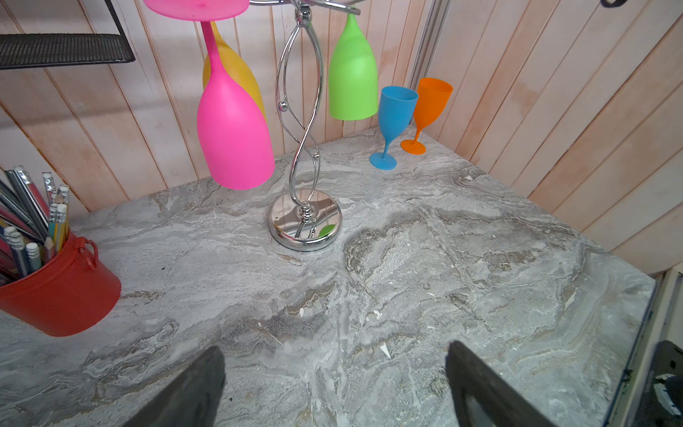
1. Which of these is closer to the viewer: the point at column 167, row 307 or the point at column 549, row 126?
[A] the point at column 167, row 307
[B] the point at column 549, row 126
[A]
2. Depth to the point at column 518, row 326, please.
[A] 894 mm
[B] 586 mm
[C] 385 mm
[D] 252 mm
[C]
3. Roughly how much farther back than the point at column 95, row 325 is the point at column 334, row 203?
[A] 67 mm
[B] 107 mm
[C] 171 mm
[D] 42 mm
[C]
